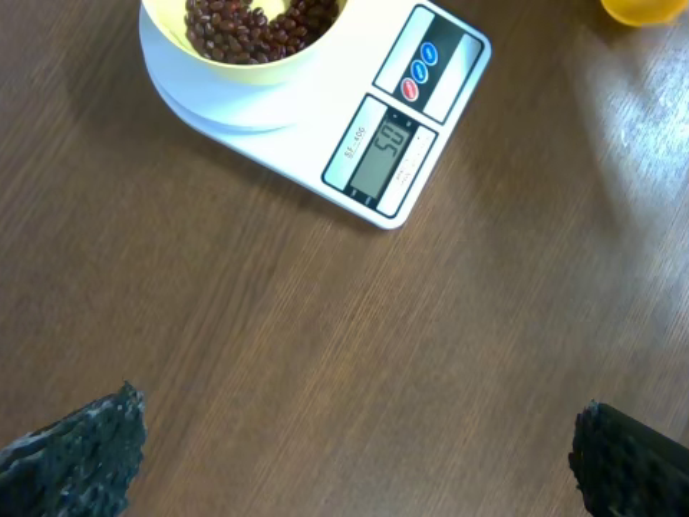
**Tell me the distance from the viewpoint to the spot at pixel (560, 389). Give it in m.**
~0.306 metres

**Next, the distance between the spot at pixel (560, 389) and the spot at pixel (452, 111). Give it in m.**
~0.202 metres

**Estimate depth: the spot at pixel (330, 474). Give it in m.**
~0.305 metres

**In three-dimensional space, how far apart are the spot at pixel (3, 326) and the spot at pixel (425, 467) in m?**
~0.298 metres

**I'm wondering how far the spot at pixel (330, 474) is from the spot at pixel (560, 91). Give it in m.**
~0.311 metres

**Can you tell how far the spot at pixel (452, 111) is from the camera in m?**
~0.313 metres

